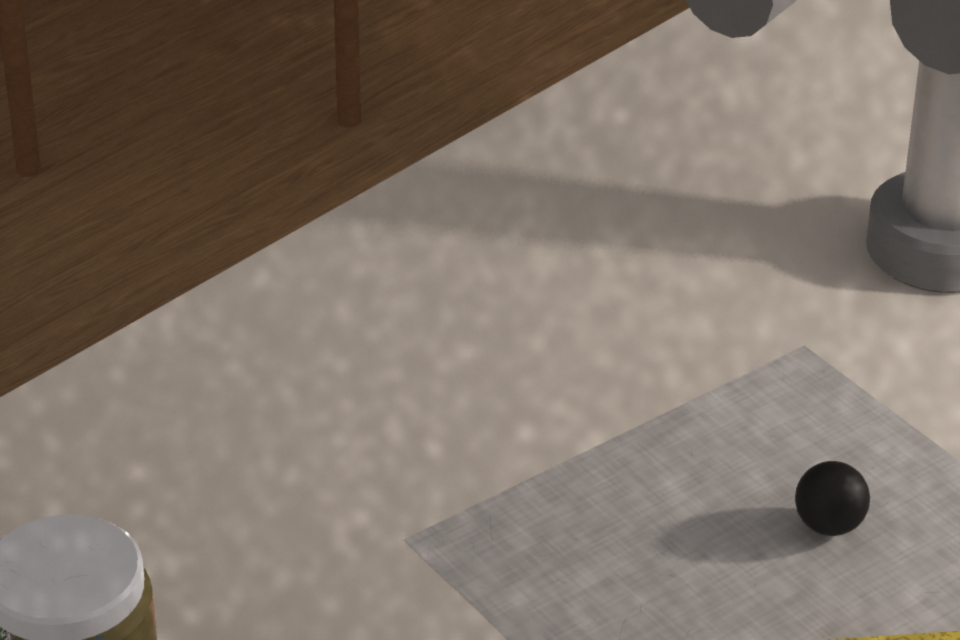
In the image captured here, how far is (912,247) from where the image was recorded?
1591 mm

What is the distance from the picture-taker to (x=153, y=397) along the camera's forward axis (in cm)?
152.5

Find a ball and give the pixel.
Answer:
(832, 498)

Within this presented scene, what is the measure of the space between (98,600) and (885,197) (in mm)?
631

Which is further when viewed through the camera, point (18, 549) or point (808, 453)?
point (808, 453)

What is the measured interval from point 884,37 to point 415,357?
47.5 cm

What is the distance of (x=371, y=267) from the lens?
1.624m

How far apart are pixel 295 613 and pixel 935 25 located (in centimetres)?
49.0

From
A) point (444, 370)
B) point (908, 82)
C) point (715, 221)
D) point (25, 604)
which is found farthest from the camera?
point (908, 82)

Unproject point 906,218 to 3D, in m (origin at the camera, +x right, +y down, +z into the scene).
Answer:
(0.256, -0.061, 1.608)

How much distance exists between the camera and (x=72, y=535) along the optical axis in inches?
48.33

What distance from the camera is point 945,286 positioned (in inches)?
62.98

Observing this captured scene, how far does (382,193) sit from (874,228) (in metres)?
0.308

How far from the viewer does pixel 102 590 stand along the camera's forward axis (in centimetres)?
119.9

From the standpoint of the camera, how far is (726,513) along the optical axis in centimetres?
144.8

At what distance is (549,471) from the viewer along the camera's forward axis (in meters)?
1.475

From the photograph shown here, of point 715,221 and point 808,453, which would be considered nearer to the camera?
point 808,453

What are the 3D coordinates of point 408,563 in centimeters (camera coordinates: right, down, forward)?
(-3.8, 12.9, 141.6)
